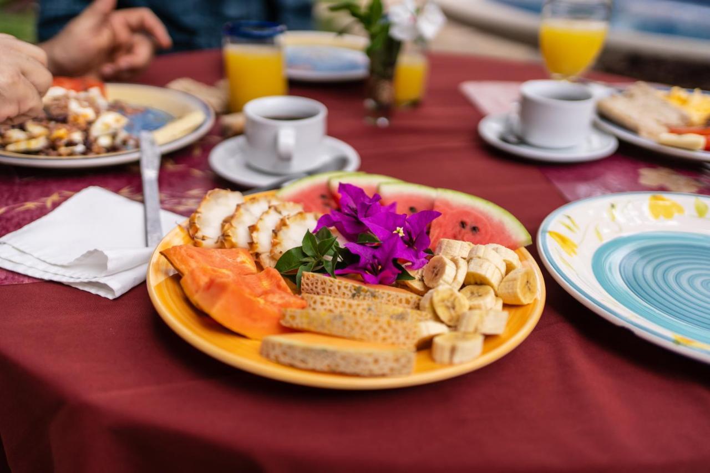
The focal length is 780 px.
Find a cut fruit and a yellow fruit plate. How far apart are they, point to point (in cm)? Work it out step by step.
Cut fruit: at (337, 354), depth ≈ 47.8 cm
Yellow fruit plate: at (275, 371), depth ≈ 48.0 cm
Gap across the image ≈ 4.0 cm
Depth gap = 48.0 - 47.8 = 0.2 cm
Distance = √(gap across the image² + depth gap²) = √(4.0² + 0.2²) = 4.0 cm
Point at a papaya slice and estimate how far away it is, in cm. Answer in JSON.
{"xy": [240, 300], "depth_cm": 51.4}
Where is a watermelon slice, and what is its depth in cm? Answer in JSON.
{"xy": [476, 222], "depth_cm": 68.2}
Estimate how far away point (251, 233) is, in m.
0.616
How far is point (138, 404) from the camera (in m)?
0.490
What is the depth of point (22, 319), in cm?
56.5
